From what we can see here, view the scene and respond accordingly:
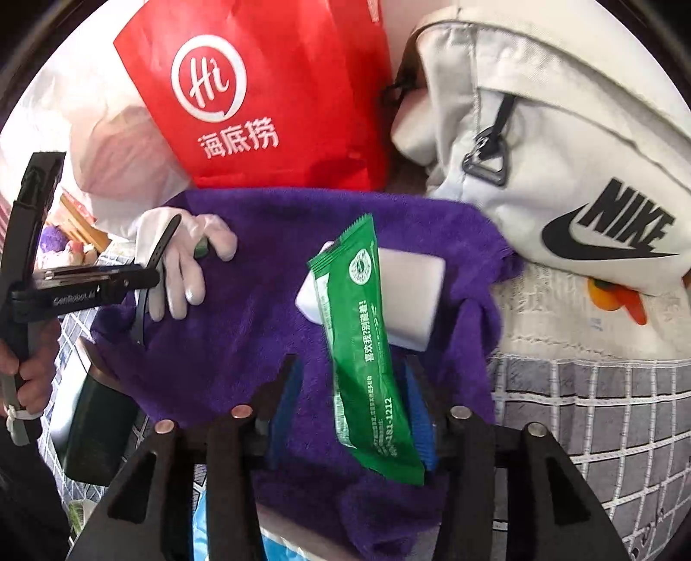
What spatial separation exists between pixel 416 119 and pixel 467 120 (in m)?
0.040

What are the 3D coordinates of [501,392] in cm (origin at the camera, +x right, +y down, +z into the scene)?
(8.9, 5.9, 13.2)

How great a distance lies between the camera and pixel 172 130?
0.190 m

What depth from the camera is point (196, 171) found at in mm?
242

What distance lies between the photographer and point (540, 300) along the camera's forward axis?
0.160 metres

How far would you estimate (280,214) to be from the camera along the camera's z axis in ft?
0.753

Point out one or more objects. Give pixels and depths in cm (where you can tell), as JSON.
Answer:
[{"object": "white Nike bag", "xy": [562, 151]}, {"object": "red paper bag", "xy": [268, 86], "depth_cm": 13.9}, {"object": "green sachet", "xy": [363, 345], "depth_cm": 11.1}, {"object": "white sponge block", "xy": [410, 298], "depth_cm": 13.6}]

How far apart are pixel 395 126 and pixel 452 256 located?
0.113m

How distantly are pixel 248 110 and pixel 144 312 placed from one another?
0.201m

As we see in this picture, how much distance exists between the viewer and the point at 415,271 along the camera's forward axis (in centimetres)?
14.5

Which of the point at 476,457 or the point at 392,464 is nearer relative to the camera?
the point at 476,457

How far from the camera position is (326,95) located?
141mm

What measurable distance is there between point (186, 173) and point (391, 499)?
38.7 cm

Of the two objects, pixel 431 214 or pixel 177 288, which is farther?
pixel 177 288

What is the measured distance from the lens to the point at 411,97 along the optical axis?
168 mm

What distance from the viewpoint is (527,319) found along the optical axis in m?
0.155

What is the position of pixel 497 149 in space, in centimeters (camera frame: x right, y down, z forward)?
(9.2, -9.1, 13.1)

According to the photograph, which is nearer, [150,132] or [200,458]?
[200,458]
